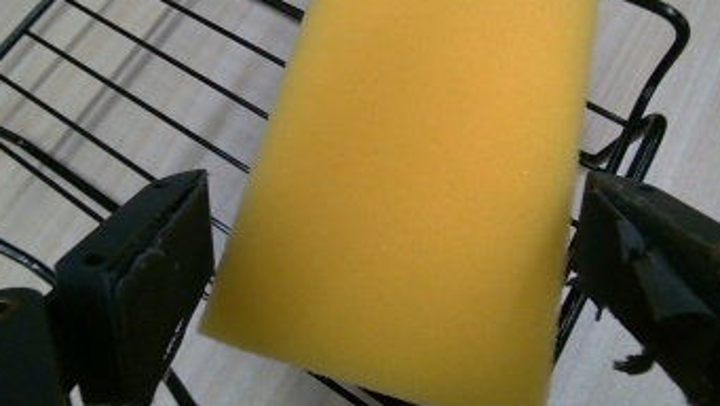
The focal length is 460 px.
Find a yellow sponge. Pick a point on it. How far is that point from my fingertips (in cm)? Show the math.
Where the fingertips would meet: pixel (391, 202), depth ≈ 11.4 cm
Yellow sponge: pixel (387, 282), depth ≈ 8.5 cm
Forward = object depth - fingertip depth = 8.5 - 11.4 = -2.9 cm
Right of the fingertips ≈ -0.3 cm
Down from the fingertips ≈ 1.3 cm
Distance = sqrt(forward^2 + right^2 + down^2) = sqrt((-2.9)^2 + (-0.3)^2 + 1.3^2) = 3.2 cm
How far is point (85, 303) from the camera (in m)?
0.062
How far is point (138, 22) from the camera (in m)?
0.201
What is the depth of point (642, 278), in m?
0.071
